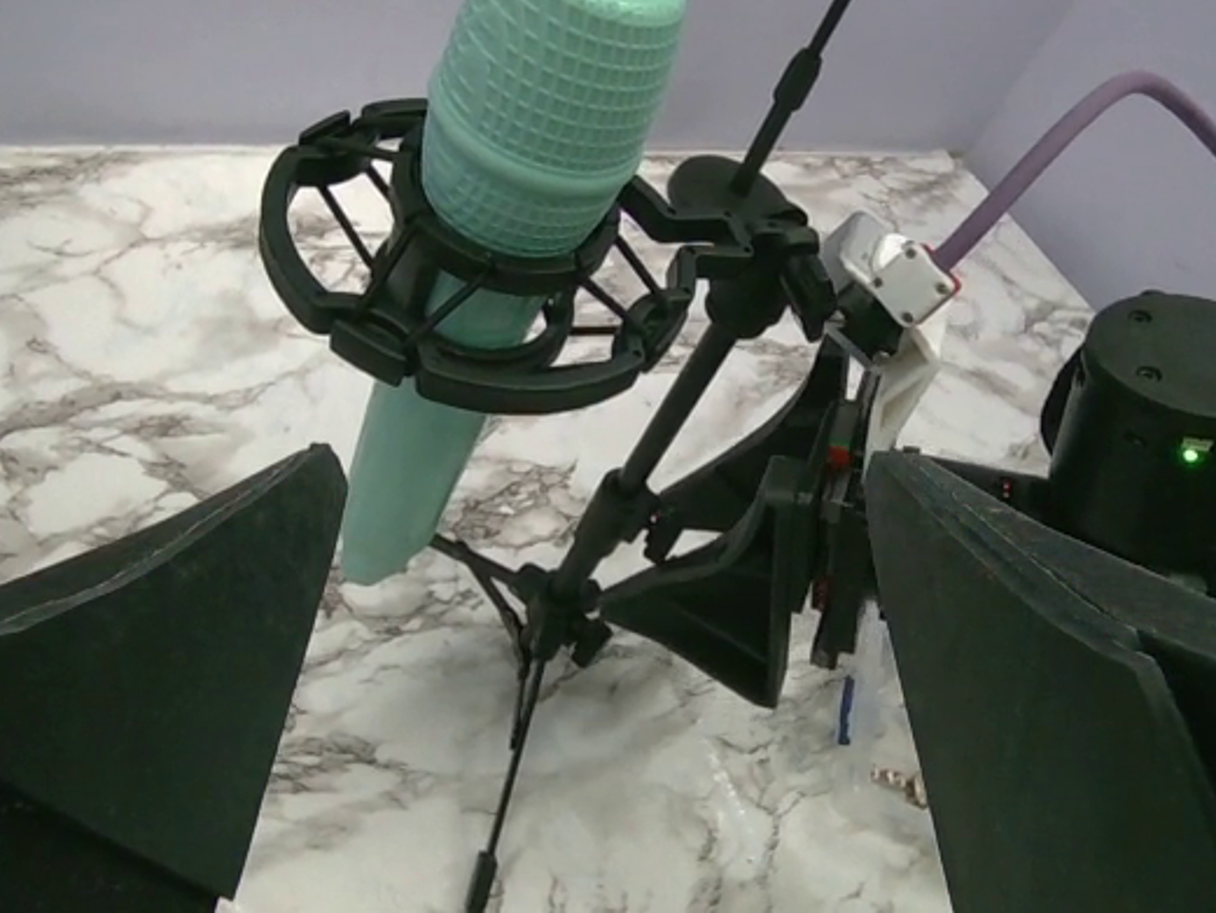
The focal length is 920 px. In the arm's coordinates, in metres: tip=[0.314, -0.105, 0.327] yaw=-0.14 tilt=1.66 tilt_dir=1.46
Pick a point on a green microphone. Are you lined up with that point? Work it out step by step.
Green microphone: pixel (556, 66)
Where the gripper would land if it went straight down: below the picture
Gap right in the picture ~ -0.023 m
Gap up in the picture ~ 0.064 m
Picture right, in the arm's axes = (cos(yaw), sin(yaw)) = (cos(-0.14), sin(-0.14)) = (0.990, -0.140)
Picture up, in the arm's axes = (-sin(yaw), cos(yaw)) = (0.140, 0.990)
Move = gap right * picture right + gap up * picture up = -0.023 * (0.990, -0.140) + 0.064 * (0.140, 0.990) = (-0.014, 0.067) m
Target = tip + move = (0.314, -0.105) + (-0.014, 0.067) = (0.300, -0.038) m
Length of the move = sqrt((-0.014)**2 + 0.067**2) = 0.068 m
Lined up (within 0.02 m)? 0.068 >= 0.02, so no
